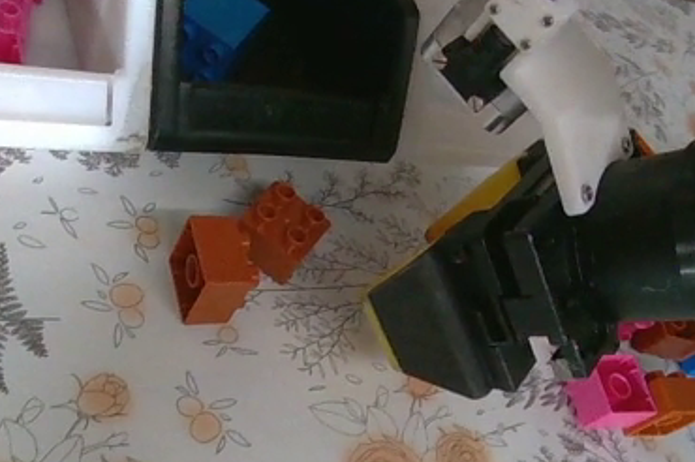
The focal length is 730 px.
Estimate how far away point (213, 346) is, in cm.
29.3
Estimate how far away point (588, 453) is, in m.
0.35
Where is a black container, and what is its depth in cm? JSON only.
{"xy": [335, 100], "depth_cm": 32.6}
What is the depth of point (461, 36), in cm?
23.4
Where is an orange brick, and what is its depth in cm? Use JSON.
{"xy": [280, 222], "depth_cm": 31.4}
